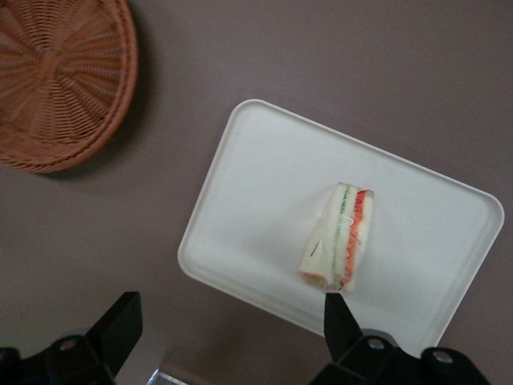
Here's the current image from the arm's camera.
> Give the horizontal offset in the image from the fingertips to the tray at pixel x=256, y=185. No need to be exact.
Laterally, the tray at pixel x=256, y=185 lies away from the gripper tips by 1 cm to the right.
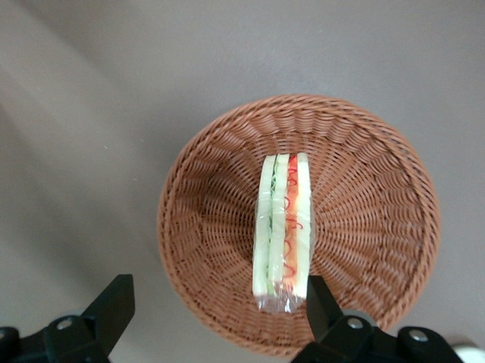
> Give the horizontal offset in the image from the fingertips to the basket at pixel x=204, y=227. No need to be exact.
Laterally, the basket at pixel x=204, y=227 lies away from the gripper tips by 4 cm to the left.
